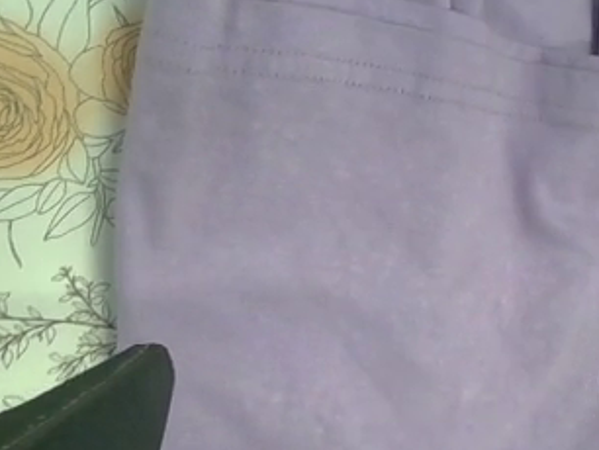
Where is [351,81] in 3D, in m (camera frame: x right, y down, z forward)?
(0.017, -0.046, 0.251)

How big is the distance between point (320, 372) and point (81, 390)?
0.472 feet

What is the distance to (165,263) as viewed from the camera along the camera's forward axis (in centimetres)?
23.5

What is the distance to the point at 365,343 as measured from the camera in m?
0.263

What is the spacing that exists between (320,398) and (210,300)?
0.165 ft

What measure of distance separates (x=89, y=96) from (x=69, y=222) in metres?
0.035

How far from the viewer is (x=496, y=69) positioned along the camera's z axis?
270mm

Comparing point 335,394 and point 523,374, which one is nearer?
point 335,394

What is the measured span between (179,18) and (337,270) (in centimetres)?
9.3

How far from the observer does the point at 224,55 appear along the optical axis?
0.763 feet

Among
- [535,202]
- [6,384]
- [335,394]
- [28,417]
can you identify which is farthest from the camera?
[535,202]

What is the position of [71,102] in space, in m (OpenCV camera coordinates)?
(-0.061, -0.033, 0.218)

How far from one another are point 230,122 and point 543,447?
0.583 feet

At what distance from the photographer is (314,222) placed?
253 millimetres

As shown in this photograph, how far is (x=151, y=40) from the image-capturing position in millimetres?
220

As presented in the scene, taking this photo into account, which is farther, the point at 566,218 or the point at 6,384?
the point at 566,218

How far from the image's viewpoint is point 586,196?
0.293 m

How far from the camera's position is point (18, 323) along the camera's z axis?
0.220 m

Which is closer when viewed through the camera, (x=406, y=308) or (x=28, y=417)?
(x=28, y=417)

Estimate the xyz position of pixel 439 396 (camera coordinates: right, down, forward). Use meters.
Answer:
(0.051, 0.062, 0.273)

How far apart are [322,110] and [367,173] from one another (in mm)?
27

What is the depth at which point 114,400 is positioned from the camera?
125 millimetres

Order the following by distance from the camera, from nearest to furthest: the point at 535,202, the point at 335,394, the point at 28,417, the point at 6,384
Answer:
the point at 28,417, the point at 6,384, the point at 335,394, the point at 535,202
